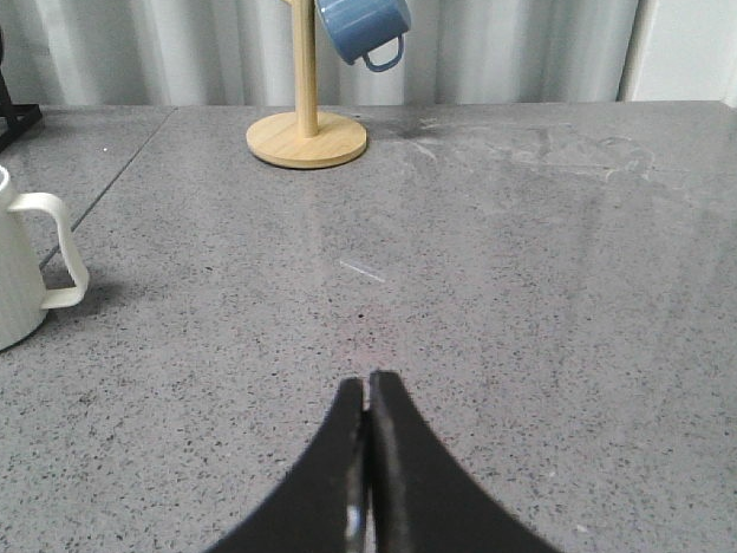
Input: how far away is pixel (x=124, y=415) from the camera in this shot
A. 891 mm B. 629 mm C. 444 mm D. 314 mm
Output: D. 314 mm
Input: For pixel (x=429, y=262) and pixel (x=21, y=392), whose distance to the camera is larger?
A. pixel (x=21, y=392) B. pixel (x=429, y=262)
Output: B. pixel (x=429, y=262)
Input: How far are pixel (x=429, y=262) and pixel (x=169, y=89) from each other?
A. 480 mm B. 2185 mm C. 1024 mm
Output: A. 480 mm
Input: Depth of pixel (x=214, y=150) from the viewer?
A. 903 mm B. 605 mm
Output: B. 605 mm
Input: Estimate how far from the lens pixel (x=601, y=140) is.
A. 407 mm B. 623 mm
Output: B. 623 mm
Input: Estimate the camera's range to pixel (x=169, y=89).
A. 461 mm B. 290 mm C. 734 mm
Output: C. 734 mm
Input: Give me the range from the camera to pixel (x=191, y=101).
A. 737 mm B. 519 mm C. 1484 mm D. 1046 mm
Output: A. 737 mm
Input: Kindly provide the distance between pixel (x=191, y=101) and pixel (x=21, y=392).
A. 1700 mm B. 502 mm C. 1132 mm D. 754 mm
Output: B. 502 mm
